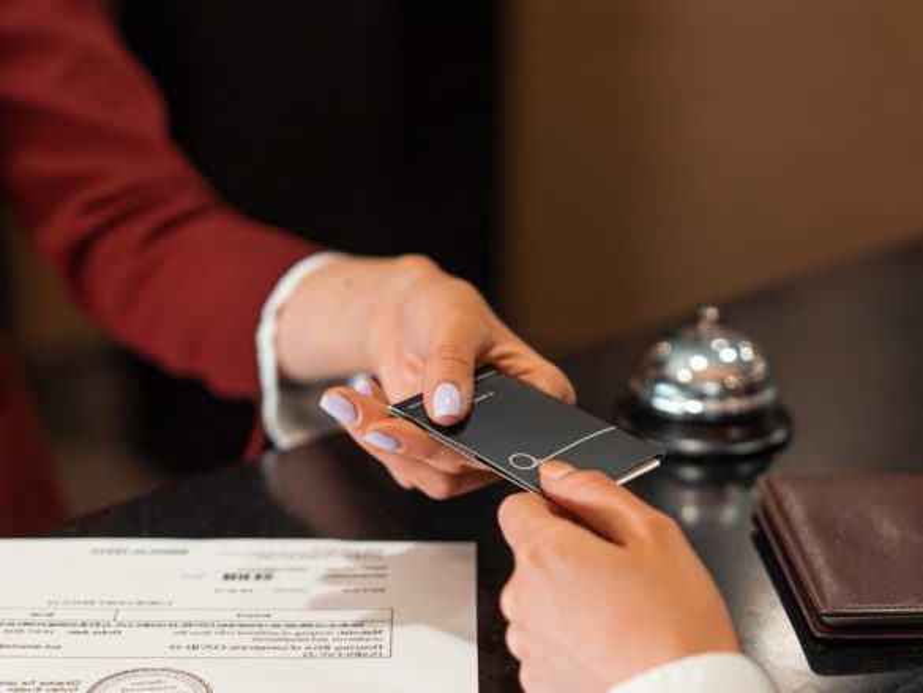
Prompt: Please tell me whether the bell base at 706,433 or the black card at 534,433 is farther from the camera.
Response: The bell base

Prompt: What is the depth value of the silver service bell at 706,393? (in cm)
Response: Approx. 95.2 cm

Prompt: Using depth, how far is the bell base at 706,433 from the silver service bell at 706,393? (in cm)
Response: Approx. 1.8 cm

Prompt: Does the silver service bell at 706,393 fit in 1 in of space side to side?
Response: No

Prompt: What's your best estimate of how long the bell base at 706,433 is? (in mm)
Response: Approx. 79 mm

